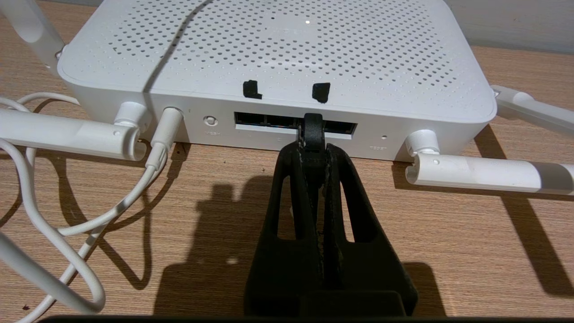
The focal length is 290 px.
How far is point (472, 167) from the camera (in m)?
0.14
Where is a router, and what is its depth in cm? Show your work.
Location: (252, 63)
Endpoints: (64, 80), (486, 80)
Span in pixels = 486 - 64 = 422 px
True span: about 21.4 cm
Distance = focal length * true span / span in pixels = 290 * 21.4 / 422 = 14.7 cm
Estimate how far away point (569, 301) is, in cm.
13.7
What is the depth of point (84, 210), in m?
0.15
